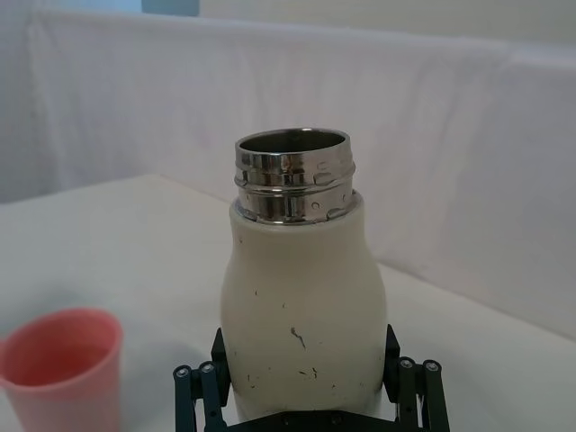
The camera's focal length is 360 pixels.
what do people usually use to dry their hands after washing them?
a towel
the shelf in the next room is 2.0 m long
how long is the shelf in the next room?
2.0 m
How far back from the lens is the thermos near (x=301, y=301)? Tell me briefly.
Roughly 120 mm.
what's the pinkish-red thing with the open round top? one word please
cup
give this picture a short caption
gripper holding an open bottle
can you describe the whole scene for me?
a black gripper is holding a cream-coloured bottle with a shiny metal neck and no cap on it. a pinkish-red cup sits to the left on a pale surface, a bit out of focus. white fabric hangs along the back.
